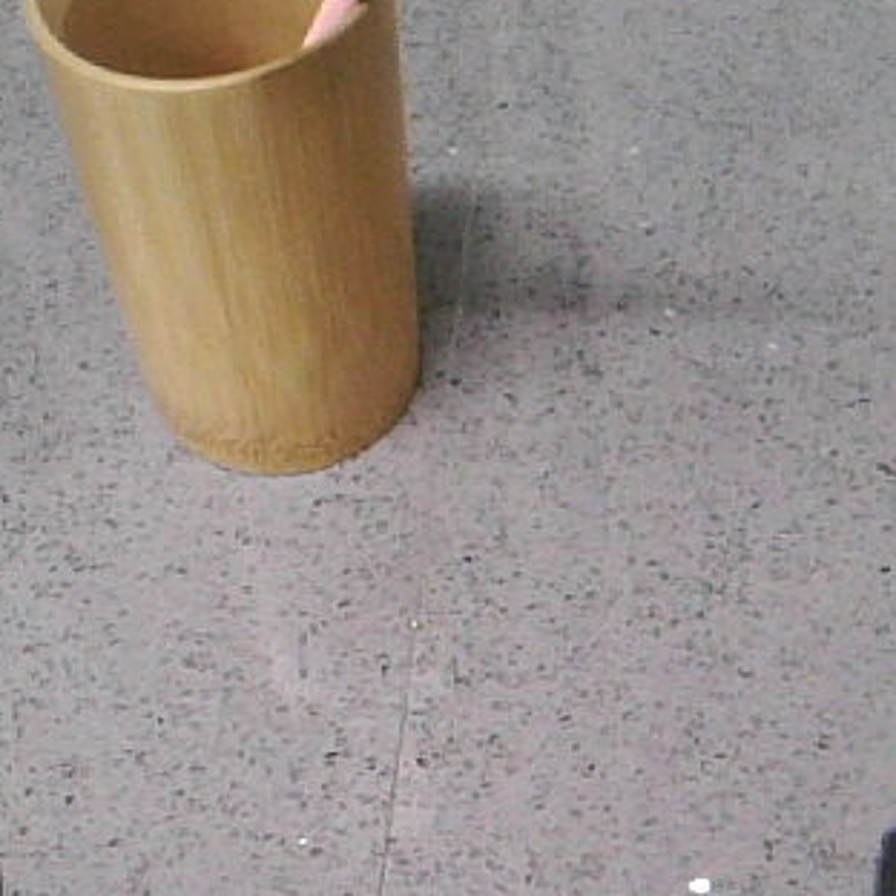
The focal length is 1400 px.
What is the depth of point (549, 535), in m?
0.38
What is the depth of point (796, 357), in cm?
40.7
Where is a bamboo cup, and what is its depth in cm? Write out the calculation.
Location: (239, 153)
Opposite edges: (87, 199), (405, 175)
Size in the image = sqrt((405 - 87)**2 + (199 - 175)**2) = 319 px
Real size ~ 7.3 cm
Distance = focal length * real size / size in the image = 1400 * 7.3 / 319 = 32.0 cm
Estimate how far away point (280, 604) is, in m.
0.37
